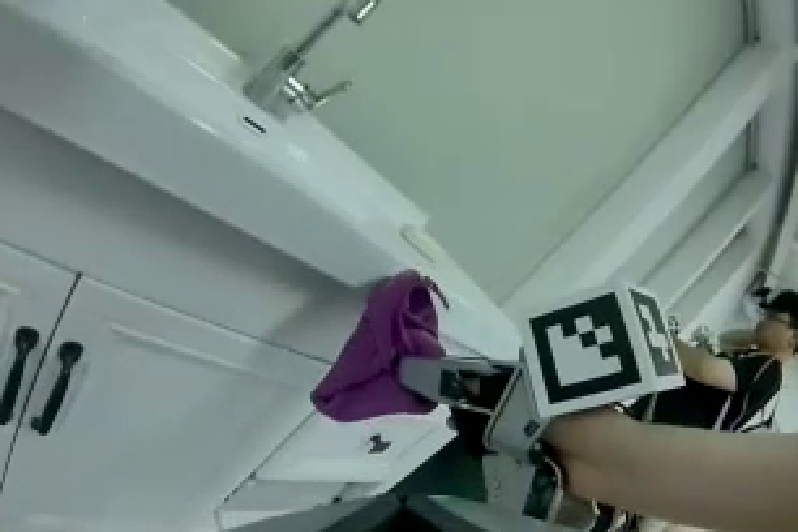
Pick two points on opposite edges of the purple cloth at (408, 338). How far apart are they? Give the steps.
Physical size ≈ 12.9 cm
Opposite edges: (362, 418), (437, 289)
Size in the image = √((437 - 362)² + (418 - 289)²) = 149 px
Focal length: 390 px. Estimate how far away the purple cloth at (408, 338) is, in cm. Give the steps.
Depth = focal length · physical size / size in the image = 390 · 12.9 / 149 = 33.8 cm
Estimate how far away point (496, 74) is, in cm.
97.1
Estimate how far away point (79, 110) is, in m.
0.159
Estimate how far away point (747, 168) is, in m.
2.093
